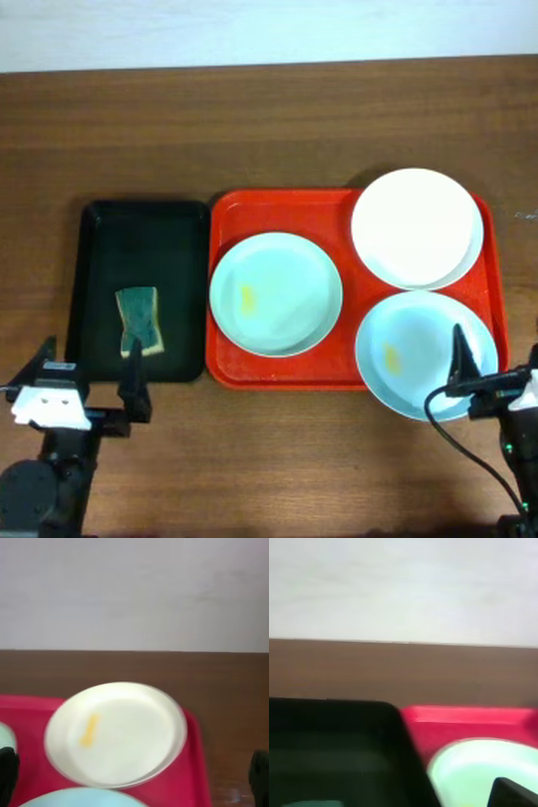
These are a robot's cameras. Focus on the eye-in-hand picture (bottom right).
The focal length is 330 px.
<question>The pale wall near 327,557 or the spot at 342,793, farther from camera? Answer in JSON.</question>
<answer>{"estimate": "pale wall near 327,557"}</answer>
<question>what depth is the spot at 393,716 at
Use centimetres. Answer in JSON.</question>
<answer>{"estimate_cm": 38.0}</answer>
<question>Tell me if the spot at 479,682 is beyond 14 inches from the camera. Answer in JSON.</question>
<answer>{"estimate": true}</answer>
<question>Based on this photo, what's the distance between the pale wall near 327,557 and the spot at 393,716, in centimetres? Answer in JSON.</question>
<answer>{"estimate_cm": 32.3}</answer>
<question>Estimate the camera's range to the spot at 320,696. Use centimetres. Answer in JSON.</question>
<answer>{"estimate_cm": 44.8}</answer>
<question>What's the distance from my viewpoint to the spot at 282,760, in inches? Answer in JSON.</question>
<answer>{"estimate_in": 12.7}</answer>
